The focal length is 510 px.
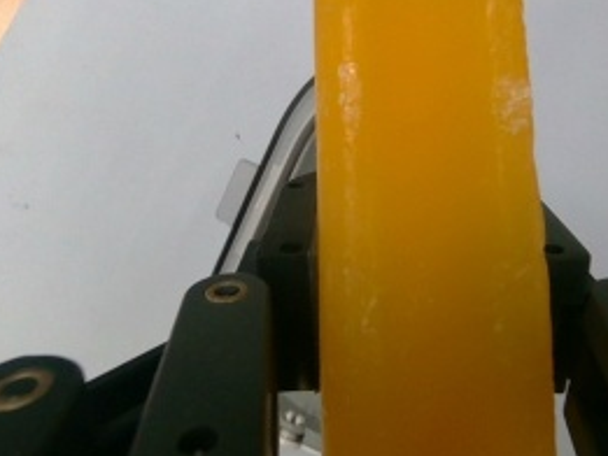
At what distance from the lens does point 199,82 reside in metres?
0.240

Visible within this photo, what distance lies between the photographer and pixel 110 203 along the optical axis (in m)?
0.237

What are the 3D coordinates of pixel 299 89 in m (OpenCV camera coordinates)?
(-0.001, -0.061, 0.224)

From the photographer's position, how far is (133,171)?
9.36 inches

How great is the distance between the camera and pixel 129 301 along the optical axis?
0.744ft

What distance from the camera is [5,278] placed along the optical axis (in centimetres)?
24.0

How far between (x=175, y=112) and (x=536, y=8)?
169 millimetres

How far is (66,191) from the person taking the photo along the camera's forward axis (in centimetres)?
24.2

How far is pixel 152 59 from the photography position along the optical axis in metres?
0.247

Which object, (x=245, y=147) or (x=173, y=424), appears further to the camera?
(x=245, y=147)

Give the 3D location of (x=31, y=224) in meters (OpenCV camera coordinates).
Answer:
(-0.121, -0.002, 0.243)

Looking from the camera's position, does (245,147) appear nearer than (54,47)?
Yes

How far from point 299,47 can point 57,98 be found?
0.117 metres

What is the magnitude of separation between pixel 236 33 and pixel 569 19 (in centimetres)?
15.1

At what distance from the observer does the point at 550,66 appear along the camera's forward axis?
0.206m

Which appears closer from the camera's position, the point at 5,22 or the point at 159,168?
the point at 159,168

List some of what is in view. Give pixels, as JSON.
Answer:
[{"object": "orange block", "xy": [429, 229]}]

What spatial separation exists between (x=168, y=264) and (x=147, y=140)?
0.058 m
